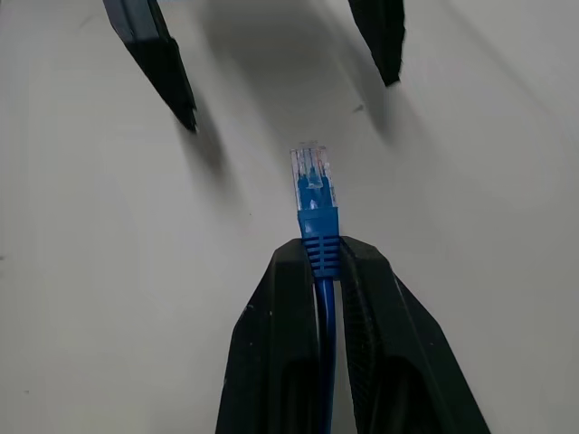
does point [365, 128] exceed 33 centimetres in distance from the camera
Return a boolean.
False
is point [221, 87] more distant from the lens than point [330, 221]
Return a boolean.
True
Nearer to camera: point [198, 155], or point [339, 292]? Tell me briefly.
I'd say point [339, 292].
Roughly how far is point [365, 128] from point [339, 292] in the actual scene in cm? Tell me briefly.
I'd say 7.8 centimetres.
